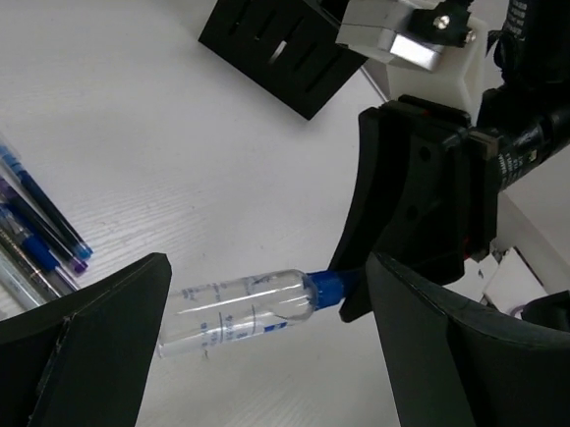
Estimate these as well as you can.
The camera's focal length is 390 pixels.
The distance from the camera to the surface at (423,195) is 19.7 cm.
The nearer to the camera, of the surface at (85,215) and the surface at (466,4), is the surface at (466,4).
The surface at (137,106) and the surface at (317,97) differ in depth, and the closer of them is the surface at (137,106).
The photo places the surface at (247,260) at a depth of 38.7 cm.
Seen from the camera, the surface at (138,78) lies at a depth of 42.1 cm.
